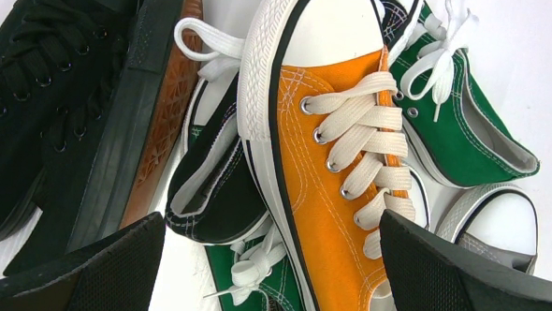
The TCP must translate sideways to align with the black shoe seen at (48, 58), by 14.3 centimetres left.
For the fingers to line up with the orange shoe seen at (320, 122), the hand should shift 2.6 centimetres right.
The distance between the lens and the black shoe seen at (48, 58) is 23.5 centimetres.
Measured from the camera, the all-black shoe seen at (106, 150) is 21.3 centimetres away.
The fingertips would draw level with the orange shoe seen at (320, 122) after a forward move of 5.7 centimetres.
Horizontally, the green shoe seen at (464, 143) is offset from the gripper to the right.
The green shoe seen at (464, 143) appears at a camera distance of 28.1 centimetres.
